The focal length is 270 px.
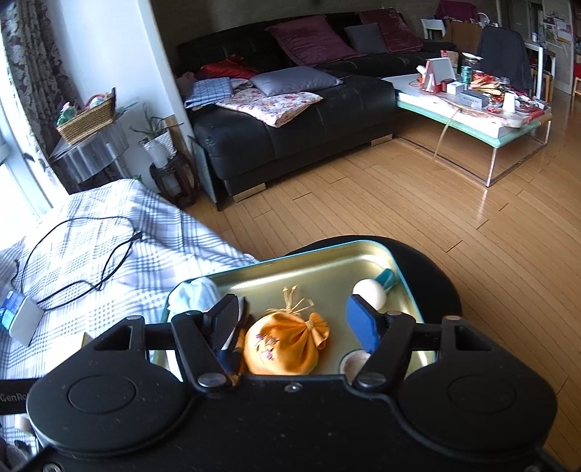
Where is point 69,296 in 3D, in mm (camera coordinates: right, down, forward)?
(-445, 117, 396)

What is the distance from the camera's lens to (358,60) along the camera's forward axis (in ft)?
5.705

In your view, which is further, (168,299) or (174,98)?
(174,98)

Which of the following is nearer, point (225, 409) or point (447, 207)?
point (225, 409)

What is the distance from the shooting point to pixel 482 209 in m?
0.887

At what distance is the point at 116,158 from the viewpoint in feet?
2.908

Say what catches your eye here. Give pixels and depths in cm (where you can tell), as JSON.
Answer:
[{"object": "white ball", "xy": [370, 292]}, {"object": "mask", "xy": [194, 294], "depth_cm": 32.4}, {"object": "orange pouch", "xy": [287, 345], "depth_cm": 24.8}]

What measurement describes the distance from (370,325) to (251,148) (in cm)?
105.1

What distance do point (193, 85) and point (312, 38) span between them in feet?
4.218

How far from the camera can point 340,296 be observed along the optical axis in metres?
0.322

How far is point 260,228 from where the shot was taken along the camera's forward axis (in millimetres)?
1055

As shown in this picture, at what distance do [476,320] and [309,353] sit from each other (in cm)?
60.9

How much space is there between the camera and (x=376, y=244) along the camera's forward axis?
334mm

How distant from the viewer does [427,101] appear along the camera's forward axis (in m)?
1.056

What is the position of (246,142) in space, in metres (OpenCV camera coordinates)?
(-0.186, -0.375, 1.027)

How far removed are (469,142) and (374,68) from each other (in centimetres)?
98.8

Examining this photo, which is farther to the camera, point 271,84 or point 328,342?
point 271,84

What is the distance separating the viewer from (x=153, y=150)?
1065mm
